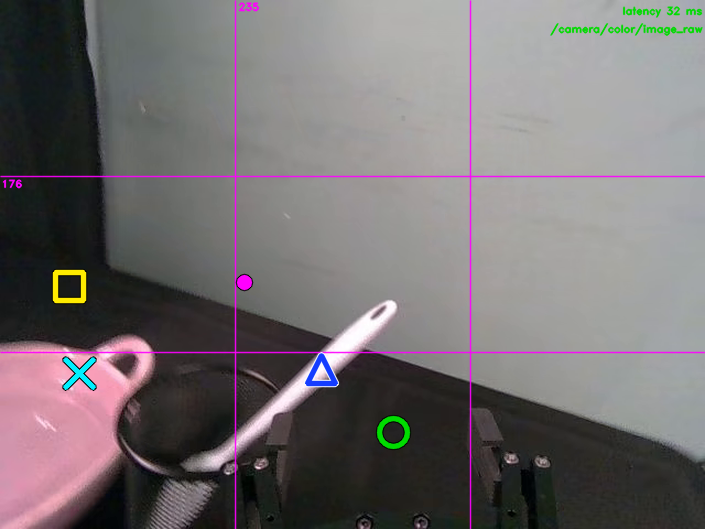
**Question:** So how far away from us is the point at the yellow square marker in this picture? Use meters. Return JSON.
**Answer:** {"estimate_m": 0.515}

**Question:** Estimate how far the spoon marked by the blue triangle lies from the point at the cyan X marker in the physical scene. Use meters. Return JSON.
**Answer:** {"estimate_m": 0.198}

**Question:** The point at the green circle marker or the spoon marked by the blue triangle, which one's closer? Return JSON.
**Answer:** {"estimate": "spoon marked by the blue triangle"}

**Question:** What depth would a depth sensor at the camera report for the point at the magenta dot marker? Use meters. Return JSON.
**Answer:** {"estimate_m": 0.894}

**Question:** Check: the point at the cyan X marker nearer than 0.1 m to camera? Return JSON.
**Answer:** {"estimate": false}

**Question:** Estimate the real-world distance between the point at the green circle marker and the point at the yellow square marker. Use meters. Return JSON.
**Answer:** {"estimate_m": 0.416}

